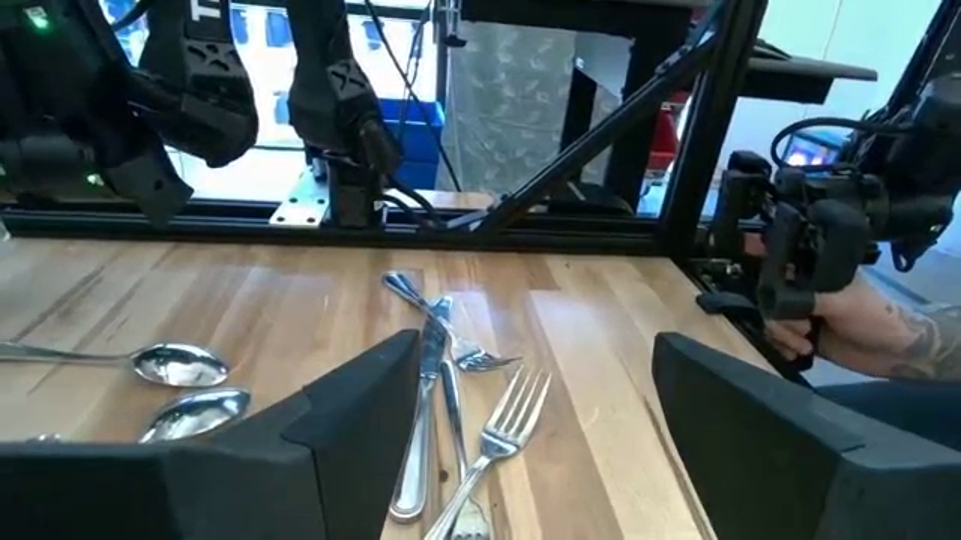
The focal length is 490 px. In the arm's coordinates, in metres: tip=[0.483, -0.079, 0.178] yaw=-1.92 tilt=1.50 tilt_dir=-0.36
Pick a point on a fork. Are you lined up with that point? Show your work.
Fork: pixel (508, 428)
Going straight down, the gripper lands: below the image
Gap right in the image ~ 0.018 m
Gap up in the image ~ 0.148 m
Image right, in the arm's axes = (cos(yaw), sin(yaw)) = (cos(-1.92), sin(-1.92)) = (-0.342, -0.940)
Image up, in the arm's axes = (-sin(yaw), cos(yaw)) = (0.940, -0.342)
Move = gap right * image right + gap up * image up = 0.018 * (-0.342, -0.940) + 0.148 * (0.940, -0.342) = (0.133, -0.068) m
Goal = tip + move = (0.483, -0.079) + (0.133, -0.068) = (0.616, -0.147) m
Distance to move = sqrt(0.133**2 + (-0.068)**2) = 0.149 m
Lined up (within 0.02 m)? 0.149 >= 0.02, so no
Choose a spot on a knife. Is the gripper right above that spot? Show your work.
Knife: pixel (409, 501)
Going straight down, the gripper lands: below the image
Gap right in the image ~ -0.036 m
Gap up in the image ~ 0.090 m
Image right, in the arm's axes = (cos(yaw), sin(yaw)) = (cos(-1.92), sin(-1.92)) = (-0.342, -0.940)
Image up, in the arm's axes = (-sin(yaw), cos(yaw)) = (0.940, -0.342)
Move = gap right * image right + gap up * image up = -0.036 * (-0.342, -0.940) + 0.090 * (0.940, -0.342) = (0.097, 0.003) m
Goal = tip + move = (0.483, -0.079) + (0.097, 0.003) = (0.580, -0.076) m
Distance to move = sqrt(0.097**2 + 0.003**2) = 0.097 m
Lined up (within 0.02 m)? 0.097 >= 0.02, so no
